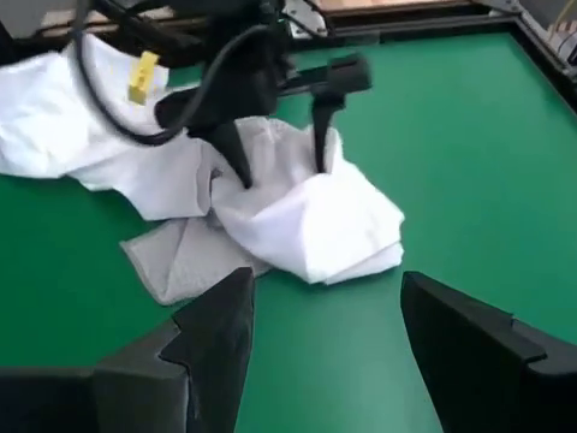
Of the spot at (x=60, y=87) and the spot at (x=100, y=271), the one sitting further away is the spot at (x=60, y=87).
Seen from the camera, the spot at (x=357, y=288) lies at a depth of 35.3 cm.
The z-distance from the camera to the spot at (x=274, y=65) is 27.9 cm.
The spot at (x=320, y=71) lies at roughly 30.3 cm from the camera.
